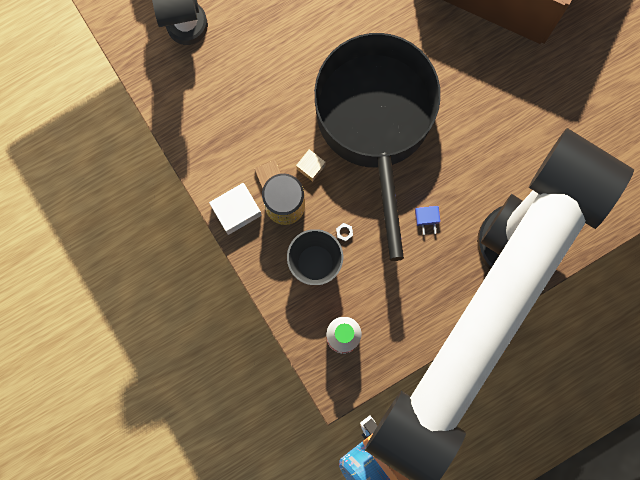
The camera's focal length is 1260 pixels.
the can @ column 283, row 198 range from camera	6.4 ft
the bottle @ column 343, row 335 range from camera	6.3 ft
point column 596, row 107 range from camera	6.9 ft
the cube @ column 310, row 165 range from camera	6.7 ft
